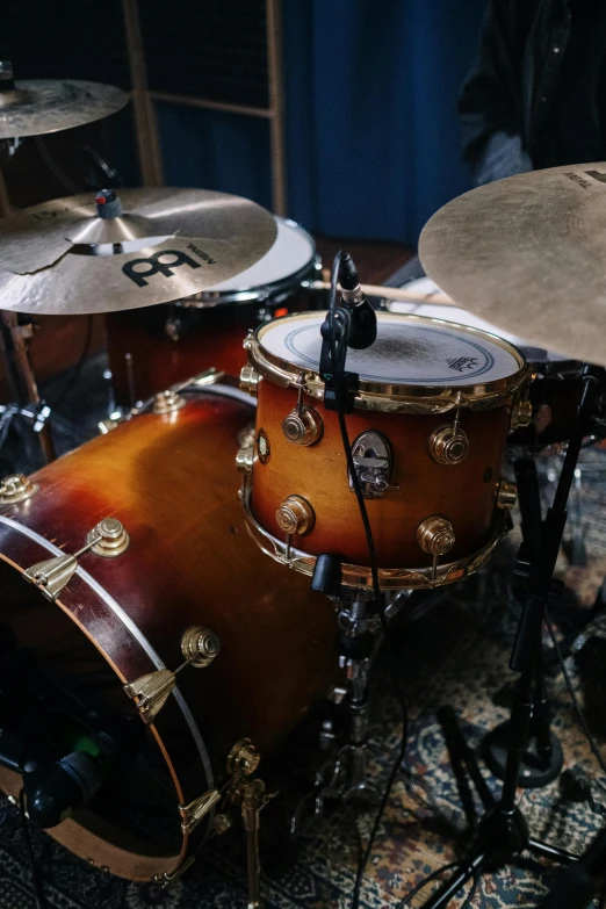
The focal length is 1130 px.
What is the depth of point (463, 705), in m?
1.70
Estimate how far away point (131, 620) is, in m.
1.28
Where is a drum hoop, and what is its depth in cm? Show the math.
Position in the image: (390, 389)
Endpoints: (251, 363), (522, 387)
Apparent size = sqrt((522 - 251)^2 + (387 - 363)^2) = 272 px
True size ≈ 28.3 cm
Distance from the camera = focal length * true size / apparent size = 1130 * 28.3 / 272 = 117.6 cm
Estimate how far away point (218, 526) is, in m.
1.42
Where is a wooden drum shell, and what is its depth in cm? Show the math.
Position in the image: (406, 474)
Endpoints: (253, 471), (497, 490)
Apparent size = sqrt((497 - 253)^2 + (490 - 471)^2) = 245 px
True size ≈ 26.7 cm
Distance from the camera = focal length * true size / apparent size = 1130 * 26.7 / 245 = 123.1 cm
